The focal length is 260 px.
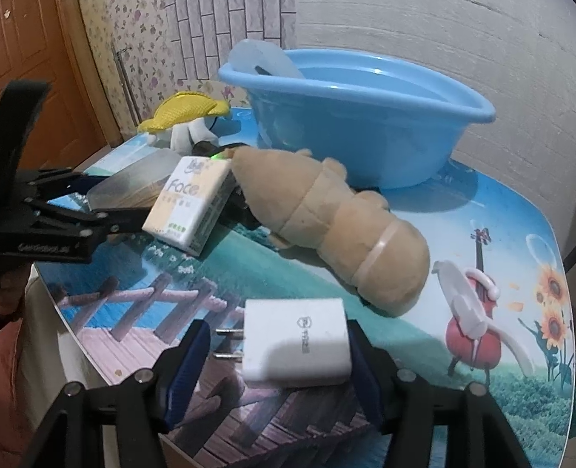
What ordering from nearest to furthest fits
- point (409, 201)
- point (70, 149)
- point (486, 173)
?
point (409, 201) < point (486, 173) < point (70, 149)

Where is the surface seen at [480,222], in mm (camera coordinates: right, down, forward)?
(176, -15, 192)

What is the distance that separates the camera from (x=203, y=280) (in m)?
0.15

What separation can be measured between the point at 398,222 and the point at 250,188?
0.07 m

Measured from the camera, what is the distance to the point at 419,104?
11.5cm

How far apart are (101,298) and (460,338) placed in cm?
23.4

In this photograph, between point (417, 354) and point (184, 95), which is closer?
point (417, 354)

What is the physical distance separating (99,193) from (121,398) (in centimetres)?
19.6

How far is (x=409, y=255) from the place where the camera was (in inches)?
4.38

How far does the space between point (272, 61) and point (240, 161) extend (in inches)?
5.42

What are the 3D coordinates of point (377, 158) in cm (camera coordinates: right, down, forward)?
(6.3, -5.4, 17.2)

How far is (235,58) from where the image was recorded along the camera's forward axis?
196 millimetres

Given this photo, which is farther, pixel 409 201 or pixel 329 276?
pixel 409 201

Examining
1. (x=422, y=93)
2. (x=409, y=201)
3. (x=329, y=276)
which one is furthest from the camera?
(x=422, y=93)

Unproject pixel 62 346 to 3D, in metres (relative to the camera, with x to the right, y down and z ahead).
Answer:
(-0.153, 0.073, 0.114)

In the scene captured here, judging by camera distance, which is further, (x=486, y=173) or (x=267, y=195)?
(x=486, y=173)

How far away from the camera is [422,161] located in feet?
0.57

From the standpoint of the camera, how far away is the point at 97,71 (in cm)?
127.2

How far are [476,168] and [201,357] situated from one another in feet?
2.79

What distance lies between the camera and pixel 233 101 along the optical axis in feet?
3.22

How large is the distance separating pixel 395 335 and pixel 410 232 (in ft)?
0.19

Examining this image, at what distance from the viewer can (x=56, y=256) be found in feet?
0.35

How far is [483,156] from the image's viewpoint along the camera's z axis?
58.9 centimetres
